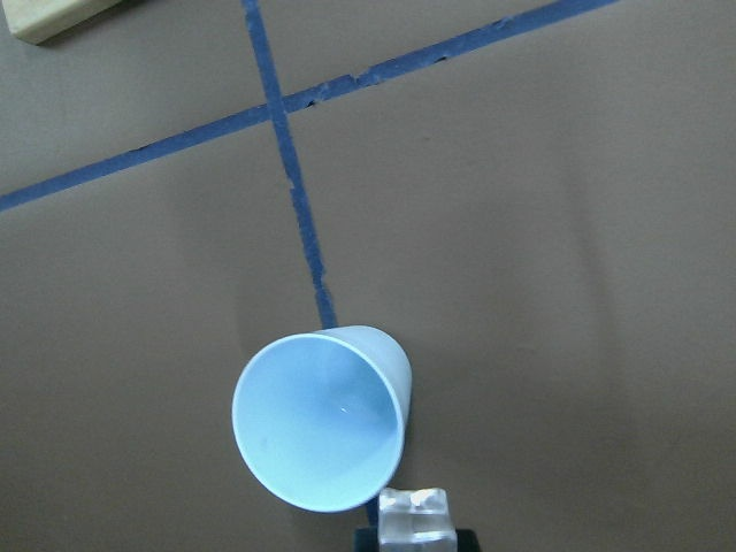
point [121, 328] depth (m): 0.347
point [615, 395] depth (from camera) (m): 0.272
depth reading for point [706, 368] (m): 0.260
point [468, 408] depth estimate (m): 0.292
distance from point [468, 408] to point [186, 188] (m): 0.212
